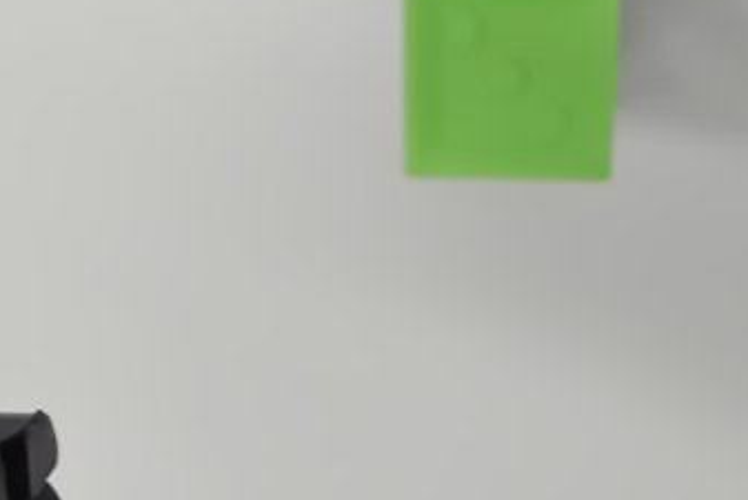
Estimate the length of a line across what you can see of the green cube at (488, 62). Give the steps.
Real span ≈ 5.3 cm
Edges: (407, 62), (615, 62)
Apparent span = 615 − 407 = 208 px
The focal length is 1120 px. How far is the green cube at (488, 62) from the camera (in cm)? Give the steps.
Distance = focal length × real span ÷ apparent span = 1120 × 5.3 ÷ 208 = 28.5 cm
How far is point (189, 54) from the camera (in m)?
0.39
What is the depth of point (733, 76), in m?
0.39
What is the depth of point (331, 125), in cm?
39.3
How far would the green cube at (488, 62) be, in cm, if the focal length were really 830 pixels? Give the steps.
Distance = focal length × real span ÷ apparent span = 830 × 5.3 ÷ 208 = 21.1 cm
